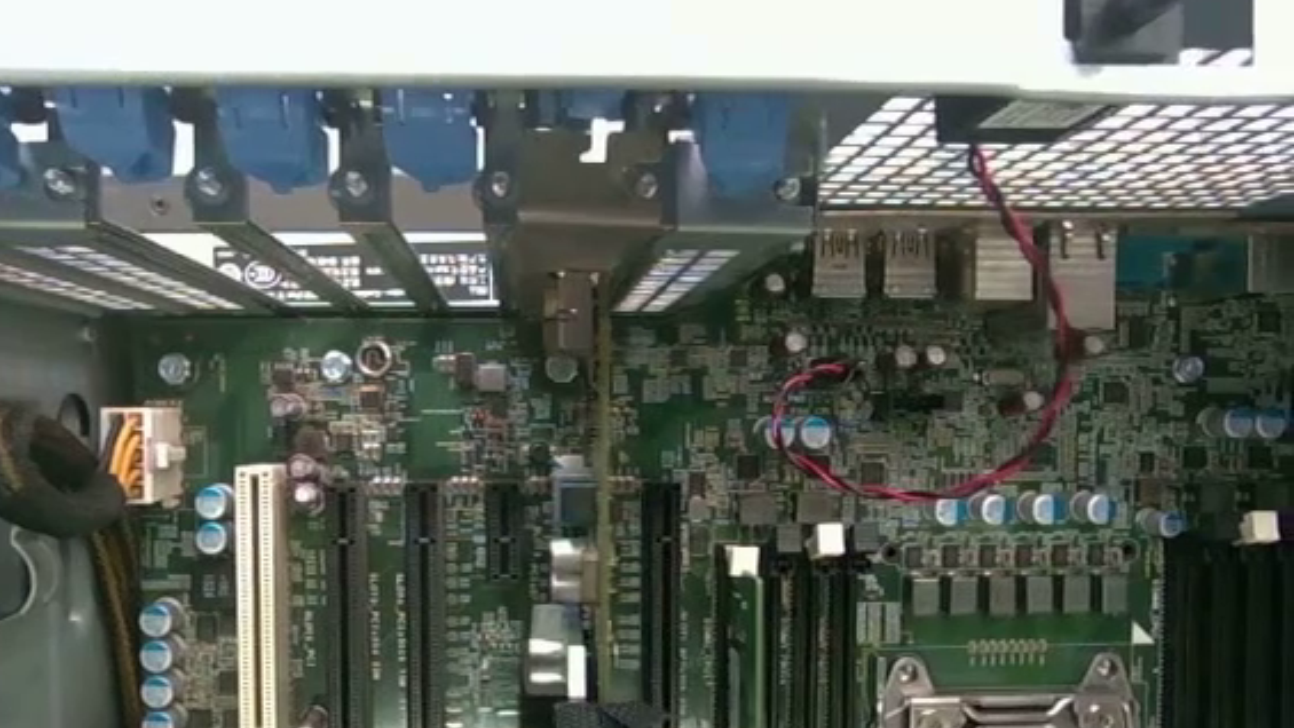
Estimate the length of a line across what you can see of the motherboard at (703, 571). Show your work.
True size ~ 27.4 cm
Edge pixels: (142, 540), (1162, 597)
Size in the image = sqrt((1162 - 142)**2 + (597 - 540)**2) = 1022 px
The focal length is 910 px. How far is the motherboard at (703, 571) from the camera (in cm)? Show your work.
Depth = focal length * true size / size in the image = 910 * 27.4 / 1022 = 24.4 cm
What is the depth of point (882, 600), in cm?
24.1
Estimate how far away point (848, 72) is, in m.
0.087
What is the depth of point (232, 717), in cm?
23.3
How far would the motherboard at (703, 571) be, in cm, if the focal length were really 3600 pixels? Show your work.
Depth = focal length * true size / size in the image = 3600 * 27.4 / 1022 = 96.5 cm
